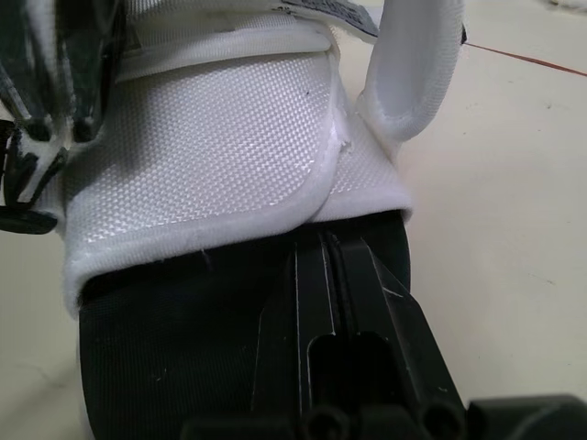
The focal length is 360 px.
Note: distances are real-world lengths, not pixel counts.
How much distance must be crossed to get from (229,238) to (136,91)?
4.4 cm

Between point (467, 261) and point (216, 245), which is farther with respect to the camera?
point (467, 261)

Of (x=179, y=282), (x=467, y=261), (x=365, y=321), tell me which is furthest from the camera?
(x=467, y=261)

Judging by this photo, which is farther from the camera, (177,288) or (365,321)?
(177,288)

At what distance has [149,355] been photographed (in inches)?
3.24

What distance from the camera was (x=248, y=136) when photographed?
87 millimetres

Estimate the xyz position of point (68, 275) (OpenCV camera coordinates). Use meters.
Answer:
(-0.048, 0.011, 0.076)

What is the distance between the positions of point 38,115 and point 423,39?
81mm

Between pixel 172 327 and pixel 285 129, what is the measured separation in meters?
0.06

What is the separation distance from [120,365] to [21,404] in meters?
0.04

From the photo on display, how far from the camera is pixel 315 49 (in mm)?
102

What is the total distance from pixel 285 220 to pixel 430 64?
0.165 feet

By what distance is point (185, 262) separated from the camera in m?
0.08

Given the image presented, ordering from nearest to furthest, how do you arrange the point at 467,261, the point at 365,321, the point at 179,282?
the point at 365,321 < the point at 179,282 < the point at 467,261

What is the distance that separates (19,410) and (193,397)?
0.05 m

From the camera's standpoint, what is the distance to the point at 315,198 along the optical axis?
85mm

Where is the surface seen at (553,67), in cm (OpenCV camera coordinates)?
(18.1, -10.8, 24.9)

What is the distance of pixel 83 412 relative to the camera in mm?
91

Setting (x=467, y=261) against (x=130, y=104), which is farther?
(x=467, y=261)

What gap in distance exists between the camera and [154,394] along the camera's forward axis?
0.08 meters

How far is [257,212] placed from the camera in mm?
80

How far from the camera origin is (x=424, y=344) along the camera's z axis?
6.1cm

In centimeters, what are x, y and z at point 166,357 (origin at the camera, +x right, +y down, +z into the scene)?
(-3.0, 3.1, 8.3)
